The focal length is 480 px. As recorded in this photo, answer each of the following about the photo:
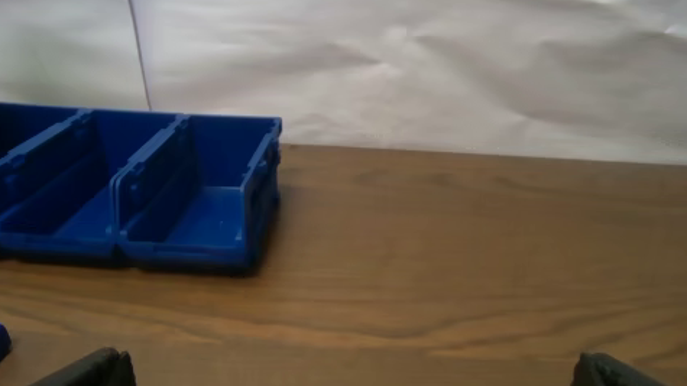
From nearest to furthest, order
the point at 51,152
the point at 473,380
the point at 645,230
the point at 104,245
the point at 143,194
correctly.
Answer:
the point at 473,380 < the point at 104,245 < the point at 143,194 < the point at 51,152 < the point at 645,230

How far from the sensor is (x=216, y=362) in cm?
30.6

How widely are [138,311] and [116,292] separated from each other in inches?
1.24

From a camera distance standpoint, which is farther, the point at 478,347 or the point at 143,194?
the point at 143,194

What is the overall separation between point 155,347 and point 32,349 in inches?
3.07

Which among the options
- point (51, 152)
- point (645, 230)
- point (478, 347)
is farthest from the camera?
point (645, 230)

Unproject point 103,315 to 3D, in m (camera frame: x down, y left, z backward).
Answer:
(0.088, 0.171, -0.340)

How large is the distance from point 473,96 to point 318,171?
0.212 meters

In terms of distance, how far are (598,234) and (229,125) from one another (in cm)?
38.2

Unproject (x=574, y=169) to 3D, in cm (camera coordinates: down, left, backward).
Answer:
(-2.9, -29.4, -59.2)

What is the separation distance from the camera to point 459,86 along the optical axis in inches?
22.70

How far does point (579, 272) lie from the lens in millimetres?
404

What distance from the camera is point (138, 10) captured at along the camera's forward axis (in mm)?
545

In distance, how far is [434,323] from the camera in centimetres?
34.5

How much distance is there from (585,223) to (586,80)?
0.193 m

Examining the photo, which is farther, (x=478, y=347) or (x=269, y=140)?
(x=269, y=140)

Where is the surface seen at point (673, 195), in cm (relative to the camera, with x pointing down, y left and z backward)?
(0.3, -38.5, -53.8)

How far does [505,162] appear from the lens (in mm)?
601

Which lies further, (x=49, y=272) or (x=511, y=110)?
(x=511, y=110)

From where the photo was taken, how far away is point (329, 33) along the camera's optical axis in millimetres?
547

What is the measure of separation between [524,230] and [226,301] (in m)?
0.289

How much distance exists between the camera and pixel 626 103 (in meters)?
0.575

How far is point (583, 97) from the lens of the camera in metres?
0.576
